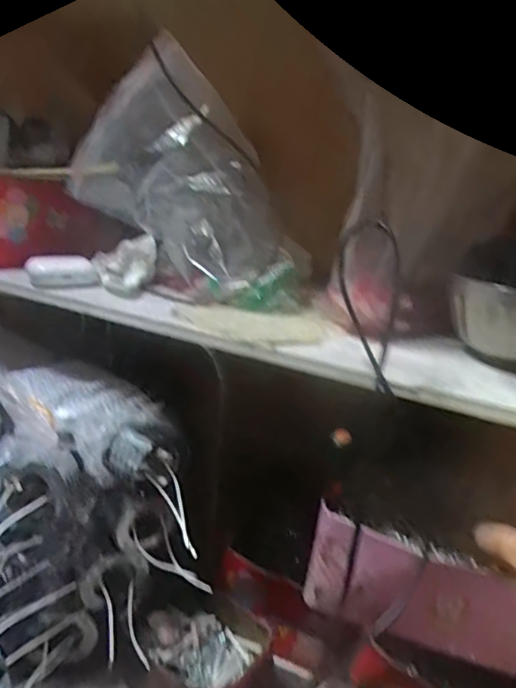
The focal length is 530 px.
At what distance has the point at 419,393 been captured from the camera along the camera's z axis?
0.327m

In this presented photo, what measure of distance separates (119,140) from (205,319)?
0.568 feet

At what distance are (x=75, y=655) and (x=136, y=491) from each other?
6.02 inches

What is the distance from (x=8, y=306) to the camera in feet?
2.014

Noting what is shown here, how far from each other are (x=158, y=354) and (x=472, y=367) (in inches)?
15.87

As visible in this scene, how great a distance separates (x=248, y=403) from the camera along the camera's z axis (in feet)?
1.608

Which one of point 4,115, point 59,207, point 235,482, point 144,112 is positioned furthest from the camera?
point 4,115

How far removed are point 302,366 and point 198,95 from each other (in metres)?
0.249

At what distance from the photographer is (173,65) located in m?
0.417

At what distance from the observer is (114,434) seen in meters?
0.421

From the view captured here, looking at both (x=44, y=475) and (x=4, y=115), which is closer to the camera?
(x=44, y=475)

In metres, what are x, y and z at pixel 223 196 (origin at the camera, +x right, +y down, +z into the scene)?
(-0.030, -0.127, 0.455)

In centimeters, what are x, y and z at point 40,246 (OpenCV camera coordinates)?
(-24.5, -11.0, 59.5)

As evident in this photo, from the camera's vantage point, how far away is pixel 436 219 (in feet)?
1.330

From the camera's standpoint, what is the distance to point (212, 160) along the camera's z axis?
472 millimetres

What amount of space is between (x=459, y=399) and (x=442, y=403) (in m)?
0.010

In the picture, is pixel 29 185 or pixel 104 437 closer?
pixel 104 437

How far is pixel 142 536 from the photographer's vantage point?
45.1 centimetres

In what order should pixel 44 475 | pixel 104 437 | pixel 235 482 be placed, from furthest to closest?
1. pixel 235 482
2. pixel 104 437
3. pixel 44 475

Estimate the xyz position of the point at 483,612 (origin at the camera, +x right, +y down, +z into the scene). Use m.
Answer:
(0.177, 0.211, 0.415)

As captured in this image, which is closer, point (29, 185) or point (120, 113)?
point (120, 113)

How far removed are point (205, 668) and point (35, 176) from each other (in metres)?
0.475

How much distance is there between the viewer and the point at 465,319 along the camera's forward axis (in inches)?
14.53
